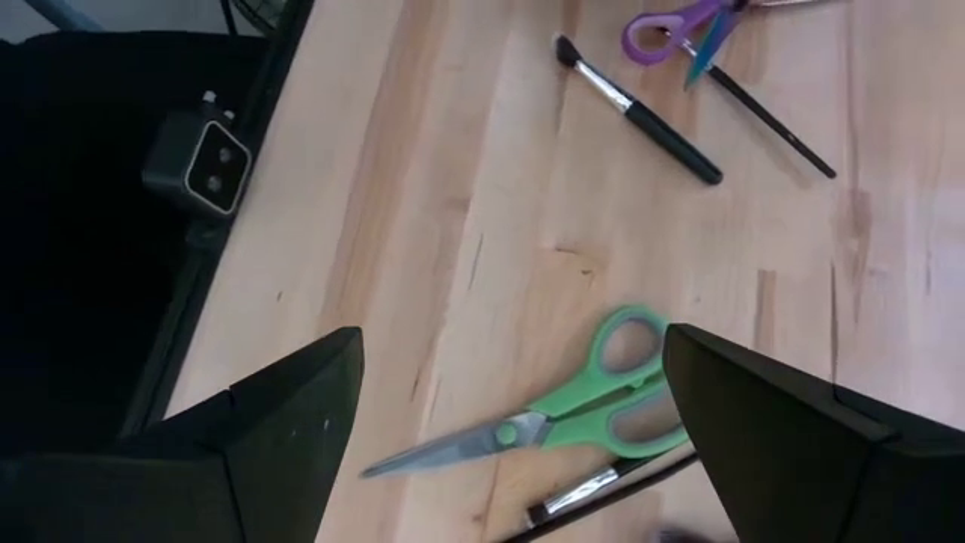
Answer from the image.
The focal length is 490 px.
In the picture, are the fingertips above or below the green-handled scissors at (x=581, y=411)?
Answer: Above.
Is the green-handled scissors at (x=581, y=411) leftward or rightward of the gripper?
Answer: Right.
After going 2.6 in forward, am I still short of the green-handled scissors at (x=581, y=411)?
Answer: Yes.
